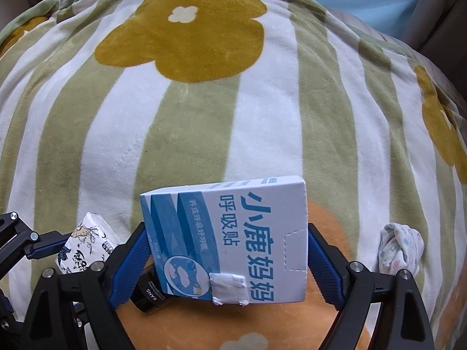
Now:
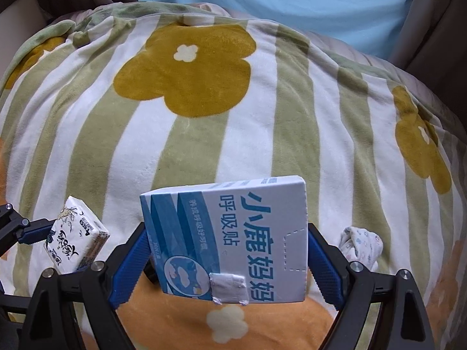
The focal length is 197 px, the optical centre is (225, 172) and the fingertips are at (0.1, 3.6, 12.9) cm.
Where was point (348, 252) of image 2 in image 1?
[396, 256]
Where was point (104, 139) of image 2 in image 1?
[77, 117]
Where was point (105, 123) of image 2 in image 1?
[80, 96]
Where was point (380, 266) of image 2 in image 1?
[417, 269]
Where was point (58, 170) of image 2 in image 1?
[27, 160]
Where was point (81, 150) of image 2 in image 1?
[50, 133]
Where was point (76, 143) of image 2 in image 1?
[45, 125]
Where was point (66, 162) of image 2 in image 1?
[34, 150]
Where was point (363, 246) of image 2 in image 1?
[410, 248]
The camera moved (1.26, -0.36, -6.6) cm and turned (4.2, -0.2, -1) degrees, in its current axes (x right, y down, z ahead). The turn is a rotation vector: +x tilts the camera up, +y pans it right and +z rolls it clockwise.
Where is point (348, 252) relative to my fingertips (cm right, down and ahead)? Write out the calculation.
Same point in image 1: (396, 256)
Lens distortion: too large to triangulate
Depth by eye ~ 16.7 cm
Right of the camera ~ 13.2 cm
Down from the camera ~ 8.6 cm
From the fingertips = (right, down, depth) - fingertips = (13.2, 8.6, 16.7) - (0.1, 3.6, 12.9) = (13.1, 5.0, 3.8) cm
If I closed now, would that point be between the fingertips? no
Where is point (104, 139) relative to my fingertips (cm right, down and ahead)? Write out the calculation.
Same point in image 1: (77, 117)
Lens distortion: too large to triangulate
Depth by eye ~ 21.9 cm
Right of the camera ~ -15.8 cm
Down from the camera ~ -4.3 cm
From the fingertips = (right, down, depth) - fingertips = (-15.8, -4.3, 21.9) - (0.1, 3.6, 12.9) = (-15.9, -7.9, 9.0) cm
If I closed now, would that point be between the fingertips? no
